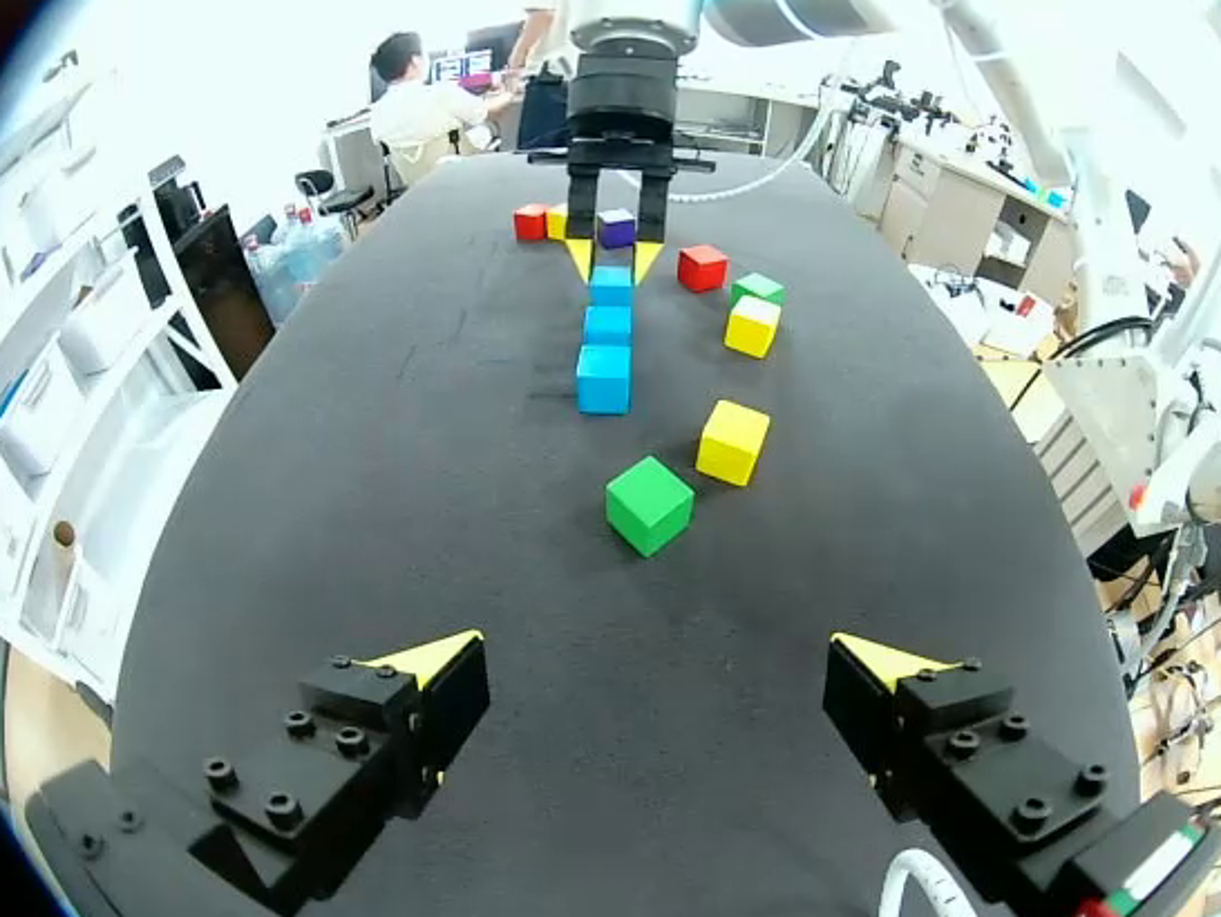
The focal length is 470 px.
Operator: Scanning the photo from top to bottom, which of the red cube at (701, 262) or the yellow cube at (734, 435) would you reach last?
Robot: the yellow cube
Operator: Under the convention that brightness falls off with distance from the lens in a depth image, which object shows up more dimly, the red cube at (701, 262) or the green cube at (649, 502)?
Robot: the red cube
